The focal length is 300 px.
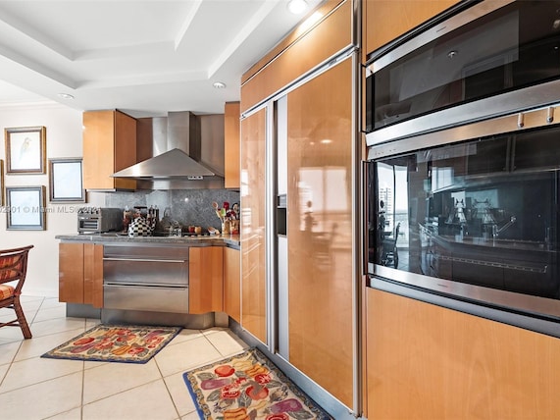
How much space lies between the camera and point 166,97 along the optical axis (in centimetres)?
307

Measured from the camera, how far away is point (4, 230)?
13.4 feet

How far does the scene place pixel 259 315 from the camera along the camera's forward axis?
7.31 ft

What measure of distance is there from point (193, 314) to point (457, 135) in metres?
2.67

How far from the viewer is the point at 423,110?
3.73 feet

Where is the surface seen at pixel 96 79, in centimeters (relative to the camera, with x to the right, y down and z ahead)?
(-169, -120, 284)

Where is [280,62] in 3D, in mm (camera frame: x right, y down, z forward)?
(7, -942, 1926)

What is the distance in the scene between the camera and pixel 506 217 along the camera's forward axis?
0.90 meters

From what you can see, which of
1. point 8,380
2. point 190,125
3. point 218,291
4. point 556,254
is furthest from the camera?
point 190,125

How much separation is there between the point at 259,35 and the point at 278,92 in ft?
1.18

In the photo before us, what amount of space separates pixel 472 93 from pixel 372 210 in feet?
1.90

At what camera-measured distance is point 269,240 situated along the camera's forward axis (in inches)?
81.3

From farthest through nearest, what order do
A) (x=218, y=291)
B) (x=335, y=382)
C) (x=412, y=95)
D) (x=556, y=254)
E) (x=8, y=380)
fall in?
(x=218, y=291), (x=8, y=380), (x=335, y=382), (x=412, y=95), (x=556, y=254)

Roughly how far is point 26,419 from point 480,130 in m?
2.51

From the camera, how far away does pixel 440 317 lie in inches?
42.1

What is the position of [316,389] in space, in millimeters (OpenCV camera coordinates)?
(212, 1041, 1746)

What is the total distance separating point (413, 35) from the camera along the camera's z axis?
1.16m

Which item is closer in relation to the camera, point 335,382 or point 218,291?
point 335,382

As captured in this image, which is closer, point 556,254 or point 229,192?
point 556,254

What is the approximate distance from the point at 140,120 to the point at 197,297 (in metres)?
2.28

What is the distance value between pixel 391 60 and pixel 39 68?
286cm

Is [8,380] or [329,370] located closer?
[329,370]

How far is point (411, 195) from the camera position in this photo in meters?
1.19
